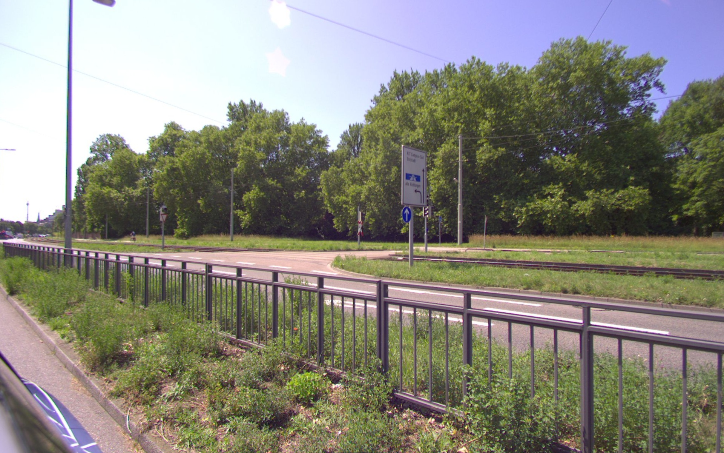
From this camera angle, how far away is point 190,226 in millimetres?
66404

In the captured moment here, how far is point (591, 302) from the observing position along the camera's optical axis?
8.79 metres

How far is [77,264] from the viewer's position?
9009 millimetres

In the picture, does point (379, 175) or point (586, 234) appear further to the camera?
point (379, 175)

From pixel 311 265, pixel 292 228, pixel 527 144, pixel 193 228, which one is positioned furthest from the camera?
pixel 193 228

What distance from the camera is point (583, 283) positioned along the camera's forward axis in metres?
9.72

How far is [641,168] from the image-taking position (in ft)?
130

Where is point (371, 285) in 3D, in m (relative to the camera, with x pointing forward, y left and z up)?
(11.65, -0.47, -1.82)

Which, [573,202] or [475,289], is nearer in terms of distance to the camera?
[475,289]

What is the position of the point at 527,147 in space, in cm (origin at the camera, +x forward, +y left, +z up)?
(4291, -1949, 858)

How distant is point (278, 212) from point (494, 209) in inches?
1493

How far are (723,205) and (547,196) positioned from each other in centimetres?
1607

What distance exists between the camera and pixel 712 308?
7.61 metres

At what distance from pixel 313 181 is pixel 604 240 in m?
44.0

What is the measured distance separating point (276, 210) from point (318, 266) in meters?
51.5

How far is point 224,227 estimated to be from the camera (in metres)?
67.1

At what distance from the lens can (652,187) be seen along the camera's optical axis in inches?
1599

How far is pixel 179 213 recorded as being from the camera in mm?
68825

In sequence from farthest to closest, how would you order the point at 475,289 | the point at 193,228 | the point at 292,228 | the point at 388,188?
1. the point at 193,228
2. the point at 292,228
3. the point at 388,188
4. the point at 475,289

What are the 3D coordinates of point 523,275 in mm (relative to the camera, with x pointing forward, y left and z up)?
(11107, -4945, -1427)

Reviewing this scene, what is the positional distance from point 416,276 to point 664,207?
4122cm

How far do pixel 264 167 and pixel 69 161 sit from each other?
62594 millimetres
